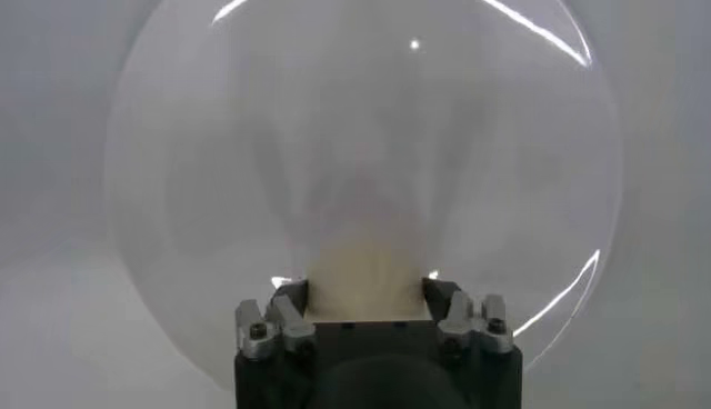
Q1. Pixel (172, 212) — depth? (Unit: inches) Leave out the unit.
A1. 9.1

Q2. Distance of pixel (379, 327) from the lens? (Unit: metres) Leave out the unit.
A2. 0.160

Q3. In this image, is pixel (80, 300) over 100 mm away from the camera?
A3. Yes.

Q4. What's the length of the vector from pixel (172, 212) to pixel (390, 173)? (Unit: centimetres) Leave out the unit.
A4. 14.1

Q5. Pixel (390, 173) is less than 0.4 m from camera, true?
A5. Yes.

